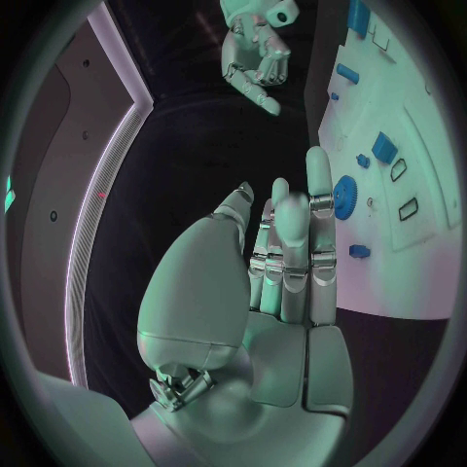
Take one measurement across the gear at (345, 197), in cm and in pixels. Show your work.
True size ≈ 6.2 cm
Opposite edges: (345, 175), (345, 220)
Apparent size = 220 − 175 = 45 px
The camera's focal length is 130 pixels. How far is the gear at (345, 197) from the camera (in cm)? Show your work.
Distance = focal length × true size ÷ apparent size = 130 × 6.2 ÷ 45 = 17.9 cm
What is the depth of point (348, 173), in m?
0.175
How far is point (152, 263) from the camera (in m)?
0.638
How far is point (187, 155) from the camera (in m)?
0.761
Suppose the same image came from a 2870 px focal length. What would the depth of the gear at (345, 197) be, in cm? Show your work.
Distance = focal length × true size ÷ apparent size = 2870 × 6.2 ÷ 45 = 395.4 cm
